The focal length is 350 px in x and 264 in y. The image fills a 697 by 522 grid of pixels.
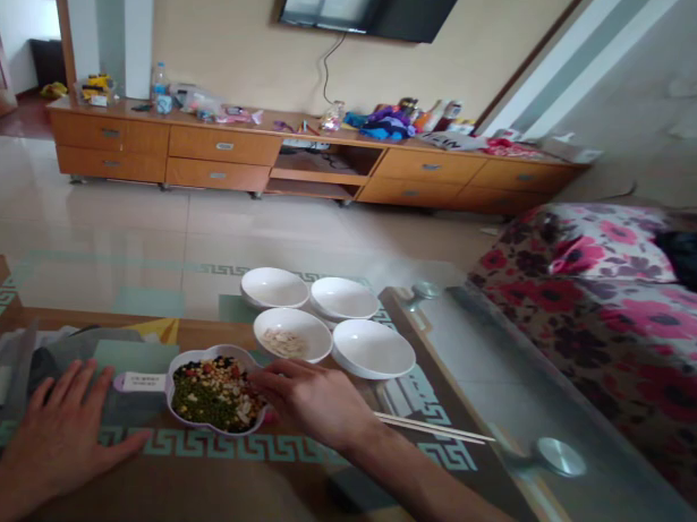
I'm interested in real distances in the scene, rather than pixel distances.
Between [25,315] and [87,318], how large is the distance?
0.651ft

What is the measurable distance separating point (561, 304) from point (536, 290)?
0.300 feet

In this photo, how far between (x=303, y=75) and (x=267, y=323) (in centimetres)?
197.2

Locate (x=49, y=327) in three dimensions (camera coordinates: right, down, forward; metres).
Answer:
(-0.738, 0.237, 0.713)

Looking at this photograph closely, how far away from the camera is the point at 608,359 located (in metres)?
1.215

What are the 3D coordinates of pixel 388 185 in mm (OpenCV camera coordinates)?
(186, -531, 2065)

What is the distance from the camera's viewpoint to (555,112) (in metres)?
2.572

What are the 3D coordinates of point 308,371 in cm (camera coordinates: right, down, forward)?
(-4.5, 16.4, 41.1)

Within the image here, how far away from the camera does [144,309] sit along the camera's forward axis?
562mm

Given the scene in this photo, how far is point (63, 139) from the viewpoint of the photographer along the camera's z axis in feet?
3.989

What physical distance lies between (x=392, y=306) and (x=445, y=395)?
24.9 cm

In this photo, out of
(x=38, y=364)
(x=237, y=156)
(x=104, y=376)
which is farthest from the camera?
(x=237, y=156)

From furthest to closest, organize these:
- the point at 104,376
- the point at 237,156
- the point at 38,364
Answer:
1. the point at 237,156
2. the point at 38,364
3. the point at 104,376

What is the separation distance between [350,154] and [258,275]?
6.394ft

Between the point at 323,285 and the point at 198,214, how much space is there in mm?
1357

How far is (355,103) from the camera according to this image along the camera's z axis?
2.148 m

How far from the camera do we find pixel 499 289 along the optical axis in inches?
59.28

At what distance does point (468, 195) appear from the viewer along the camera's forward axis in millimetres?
2354

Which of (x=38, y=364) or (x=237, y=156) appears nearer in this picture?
(x=38, y=364)

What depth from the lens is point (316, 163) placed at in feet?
7.074

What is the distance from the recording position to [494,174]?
228.0 cm
